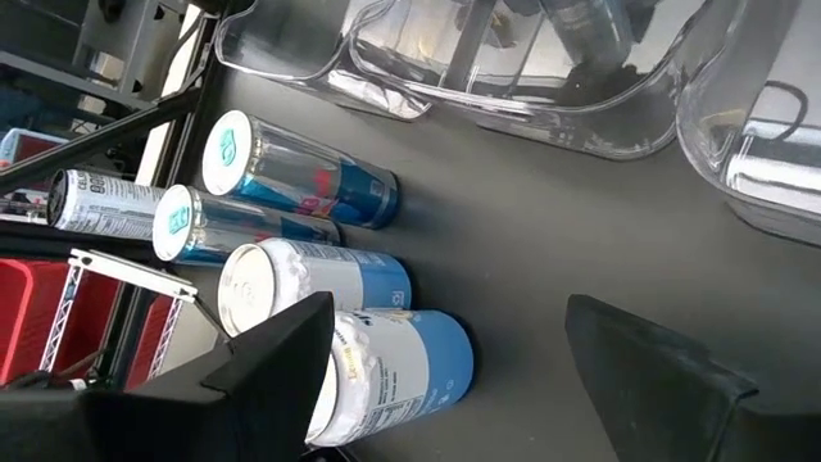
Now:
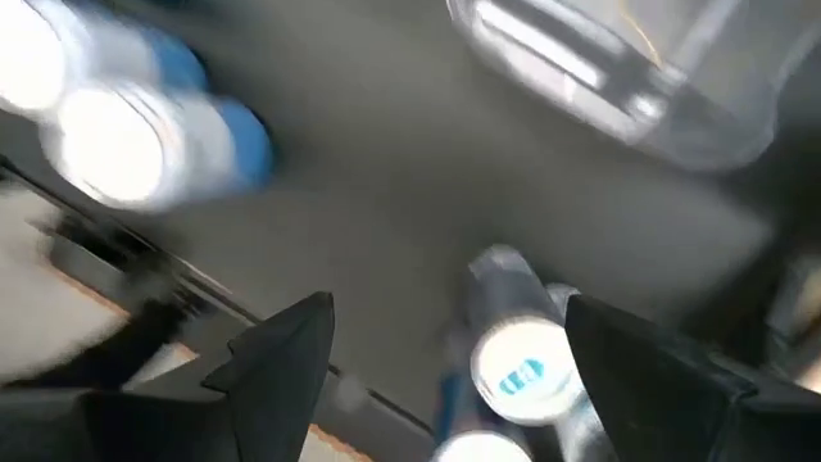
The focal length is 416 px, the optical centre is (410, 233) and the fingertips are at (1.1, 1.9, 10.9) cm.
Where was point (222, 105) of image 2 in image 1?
[422, 319]
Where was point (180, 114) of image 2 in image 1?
[366, 334]
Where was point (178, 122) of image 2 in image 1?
[363, 344]
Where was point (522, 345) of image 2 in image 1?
out of view
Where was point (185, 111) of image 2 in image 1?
[372, 328]
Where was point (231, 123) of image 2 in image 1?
[430, 339]
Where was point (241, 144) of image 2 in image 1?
[443, 361]
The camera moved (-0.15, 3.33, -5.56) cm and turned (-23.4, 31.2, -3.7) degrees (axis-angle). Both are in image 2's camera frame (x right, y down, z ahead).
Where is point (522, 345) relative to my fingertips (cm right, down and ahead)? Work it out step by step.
In image 1: out of view, so can't triangulate
Estimated depth ≈ 19.4 cm
Right of the camera = (x − centre x) × depth / focal length = (522 − 410) × 19.4 / 416 = 5.2 cm
Down from the camera = (y − centre y) × depth / focal length = (345 − 233) × 19.4 / 416 = 5.2 cm
From the fingertips = (right, down, depth) − fingertips = (5.2, 5.2, 19.4) − (1.1, 1.9, 10.9) = (4.1, 3.3, 8.5) cm
Would closing now pinch that exact spot? no
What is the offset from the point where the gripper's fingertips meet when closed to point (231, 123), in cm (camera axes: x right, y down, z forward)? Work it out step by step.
In image 1: (430, 339)
Lens distortion: small
Corrected for the turn = (430, 339) rotated by (23.4, -31.2, 3.7) degrees = (181, 157)
Disparity in x = 181 − 231 = -50 px
Pixels from centre = 181 − 410 = -229 px
Depth = (focal length × move right − pixels from centre × move ahead) / disparity = (416 × (-0.15) − (-229) × (-5.56)) / (-50) = (-62.4 − 1273.24) / (-50) = -1335.64 / (-50) = 26.7 cm
Right of the camera = (x − centre x) × depth / focal length = (231 − 410) × 26.7 / 416 = -11.5 cm
Down from the camera = (y − centre y) × depth / focal length = (123 − 233) × 26.7 / 416 = -7.1 cm
From the fingertips = (right, down, depth) − fingertips = (-11.5, -7.1, 26.7) − (1.1, 1.9, 10.9) = (-12.6, -9.0, 15.8) cm
Would closing now pinch that exact spot? no
